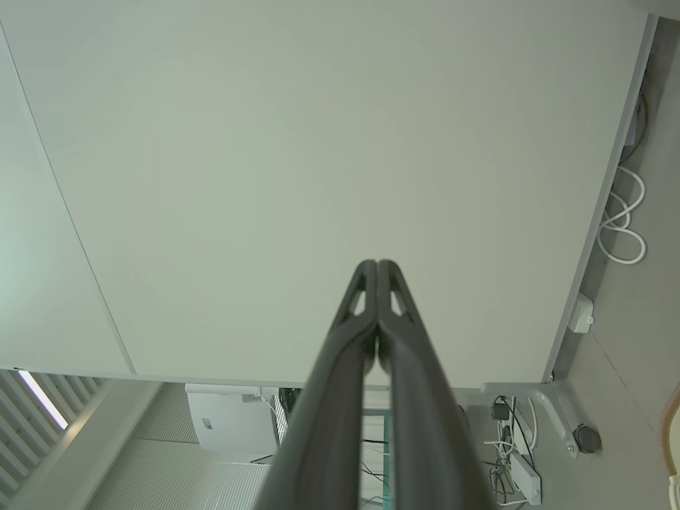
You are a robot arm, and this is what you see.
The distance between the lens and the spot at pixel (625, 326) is 26.1 inches.
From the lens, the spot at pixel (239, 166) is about 28.3 inches away.
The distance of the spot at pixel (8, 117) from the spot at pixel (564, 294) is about 49.1 inches.
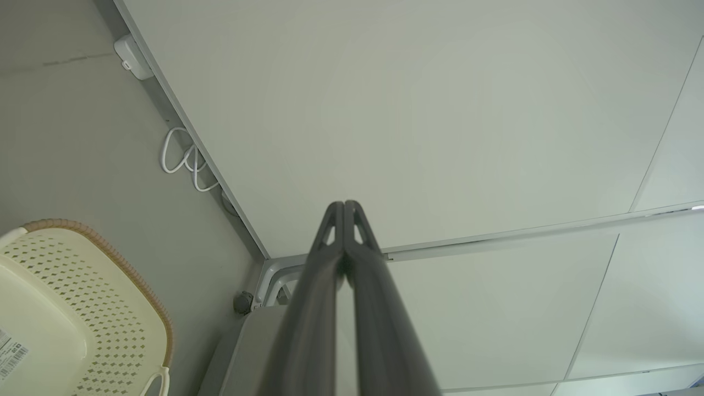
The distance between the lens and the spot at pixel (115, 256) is 14.0 inches.
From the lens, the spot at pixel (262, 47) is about 22.4 inches away.
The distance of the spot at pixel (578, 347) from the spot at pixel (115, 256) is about 68.6 inches.
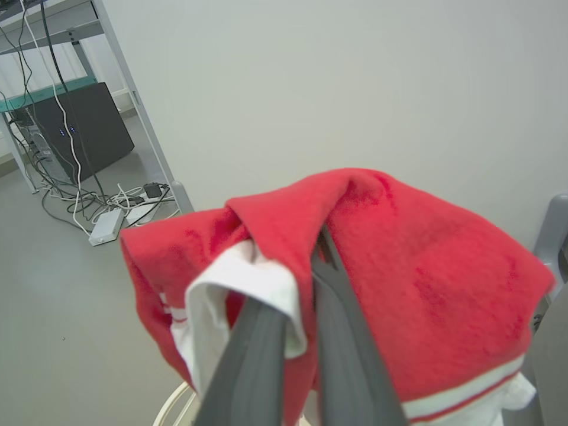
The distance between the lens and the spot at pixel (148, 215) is 48.5 inches.
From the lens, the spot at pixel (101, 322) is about 31.6 inches away.
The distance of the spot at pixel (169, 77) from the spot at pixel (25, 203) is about 58.5 inches.
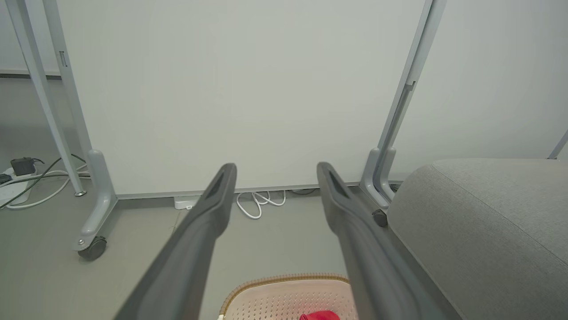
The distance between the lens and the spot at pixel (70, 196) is 30.3 inches.
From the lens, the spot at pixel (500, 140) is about 38.2 inches away.
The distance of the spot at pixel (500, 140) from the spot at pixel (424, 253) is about 33.7 inches.
